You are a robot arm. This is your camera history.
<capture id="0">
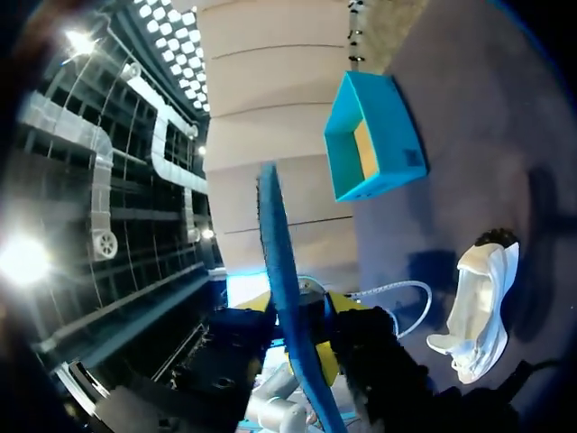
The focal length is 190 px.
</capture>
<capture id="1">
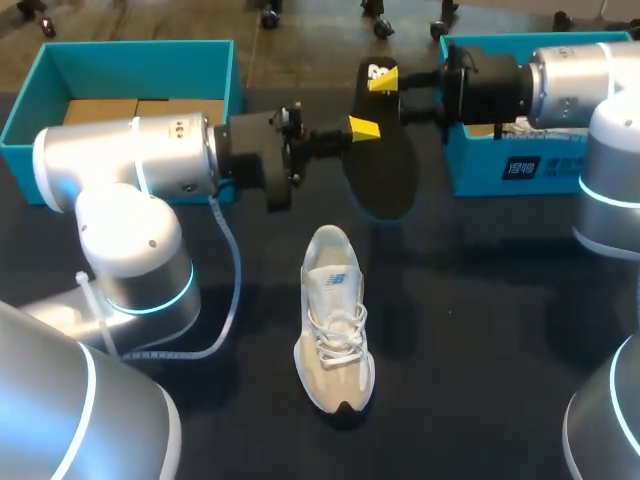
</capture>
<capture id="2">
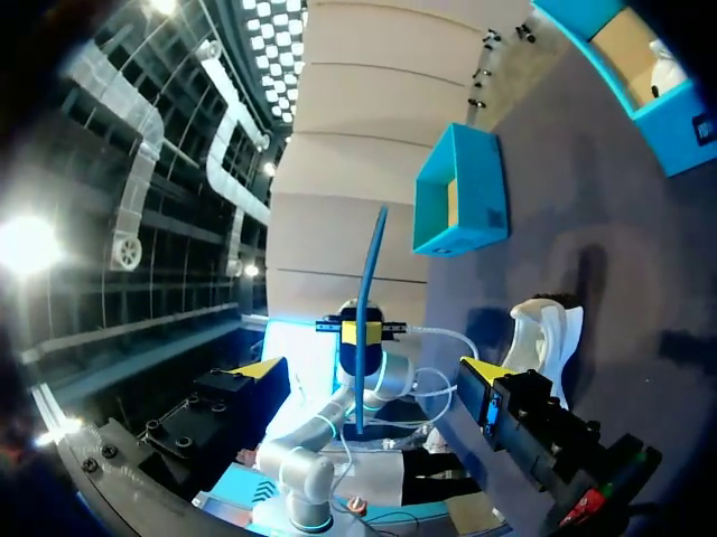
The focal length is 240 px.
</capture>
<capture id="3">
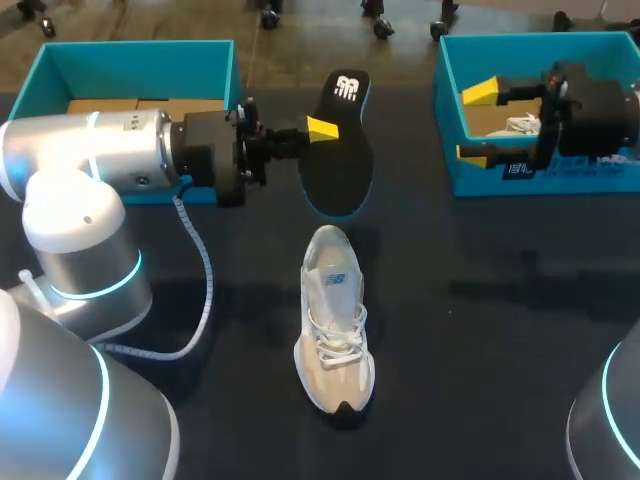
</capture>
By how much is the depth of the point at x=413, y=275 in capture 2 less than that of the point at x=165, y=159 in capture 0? 2.28 m
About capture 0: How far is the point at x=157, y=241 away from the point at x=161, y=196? 1.32 m
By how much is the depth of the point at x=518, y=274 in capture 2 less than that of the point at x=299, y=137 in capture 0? 1.37 m
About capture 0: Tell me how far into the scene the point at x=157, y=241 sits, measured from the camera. 4.10 m
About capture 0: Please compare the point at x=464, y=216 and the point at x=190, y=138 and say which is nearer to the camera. the point at x=464, y=216
